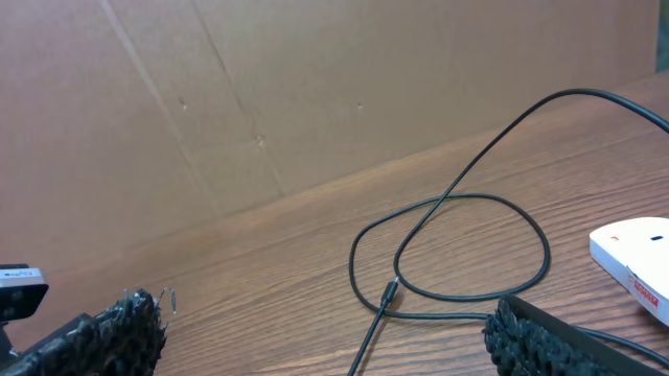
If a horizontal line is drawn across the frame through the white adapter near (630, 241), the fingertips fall below it.
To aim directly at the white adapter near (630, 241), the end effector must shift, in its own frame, down.
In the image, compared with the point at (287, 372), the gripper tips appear higher.
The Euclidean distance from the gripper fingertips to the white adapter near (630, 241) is 295 mm.
